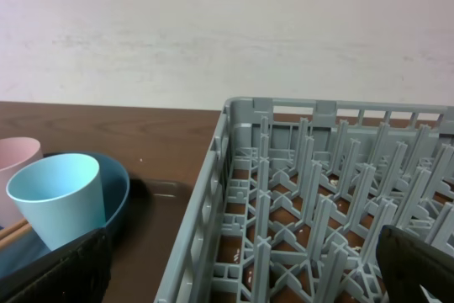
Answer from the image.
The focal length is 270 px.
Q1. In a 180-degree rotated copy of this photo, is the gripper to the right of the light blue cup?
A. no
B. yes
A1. A. no

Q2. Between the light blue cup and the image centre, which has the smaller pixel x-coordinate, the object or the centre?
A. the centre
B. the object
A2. B. the object

